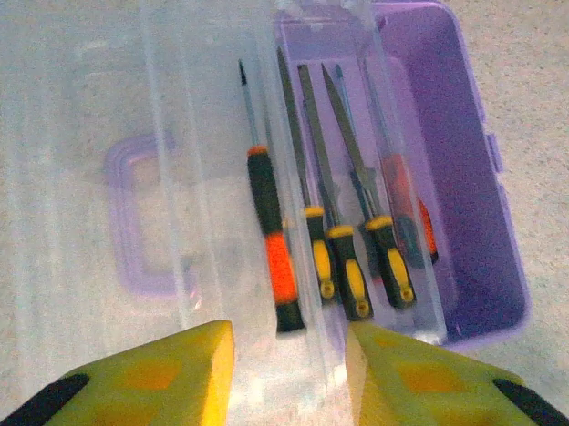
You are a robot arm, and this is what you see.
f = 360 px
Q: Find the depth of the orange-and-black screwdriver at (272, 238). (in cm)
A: I'd say 17.7 cm.
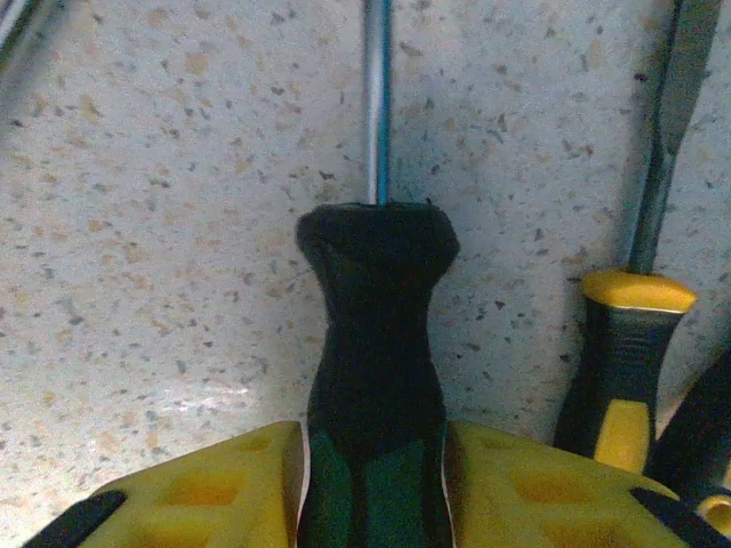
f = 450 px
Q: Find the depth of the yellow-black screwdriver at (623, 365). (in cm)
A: I'd say 7.9 cm.
